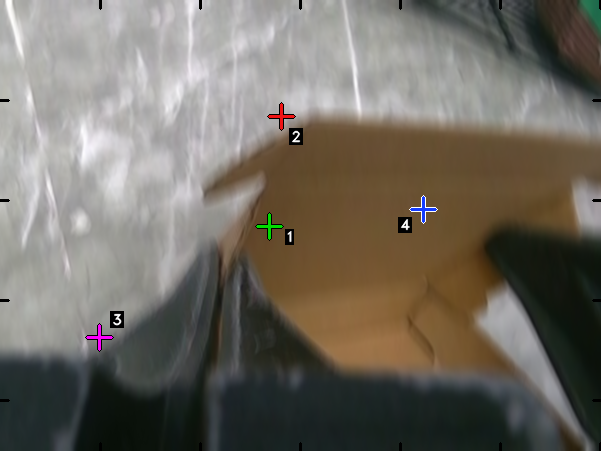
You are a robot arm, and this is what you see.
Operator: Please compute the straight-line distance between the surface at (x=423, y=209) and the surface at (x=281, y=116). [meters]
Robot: 0.127
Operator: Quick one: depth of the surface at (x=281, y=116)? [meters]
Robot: 0.288
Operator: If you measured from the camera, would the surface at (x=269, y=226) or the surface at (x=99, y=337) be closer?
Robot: surface at (x=269, y=226)
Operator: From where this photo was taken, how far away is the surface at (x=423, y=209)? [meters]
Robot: 0.182
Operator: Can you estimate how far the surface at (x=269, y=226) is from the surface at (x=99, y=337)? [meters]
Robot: 0.079
